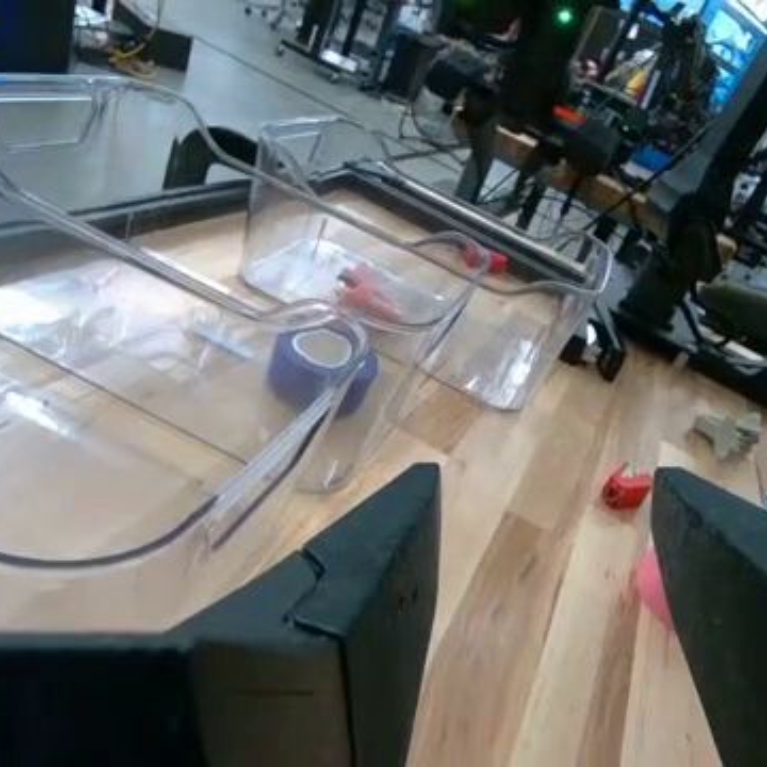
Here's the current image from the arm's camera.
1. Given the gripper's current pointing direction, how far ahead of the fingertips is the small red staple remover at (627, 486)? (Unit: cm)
30.5 centimeters
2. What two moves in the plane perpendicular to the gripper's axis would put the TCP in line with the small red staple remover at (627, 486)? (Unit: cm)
7.9 centimeters right, 15.7 centimeters down
